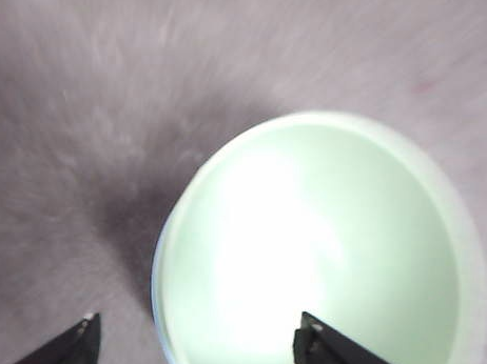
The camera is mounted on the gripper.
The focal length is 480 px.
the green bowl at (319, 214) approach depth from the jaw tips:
0.137 meters
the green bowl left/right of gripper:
right
